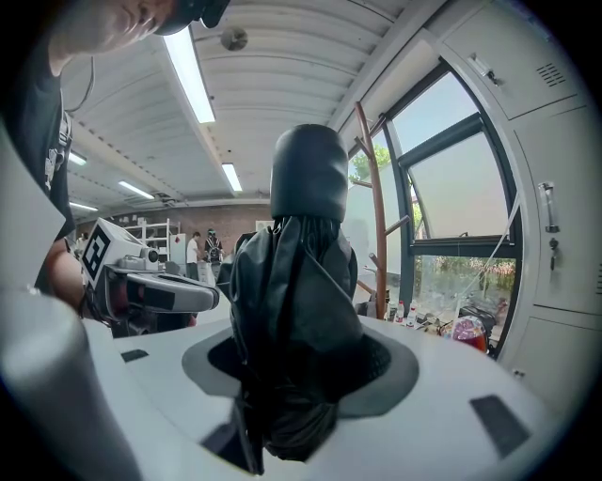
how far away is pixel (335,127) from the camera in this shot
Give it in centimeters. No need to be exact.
In this image, the depth of pixel (335,127) is roughly 160 centimeters.

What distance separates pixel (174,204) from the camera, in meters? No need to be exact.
Pixel (174,204) appears at a camera distance of 3.35 meters.

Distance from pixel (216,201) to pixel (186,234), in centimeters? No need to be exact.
Pixel (216,201) lies at a distance from pixel (186,234) of about 128 centimeters.

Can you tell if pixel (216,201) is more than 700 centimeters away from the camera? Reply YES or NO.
NO

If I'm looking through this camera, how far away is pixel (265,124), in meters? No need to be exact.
Relative to the camera, pixel (265,124) sits at a depth of 1.66 meters.

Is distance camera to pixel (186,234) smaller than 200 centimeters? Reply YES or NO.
NO

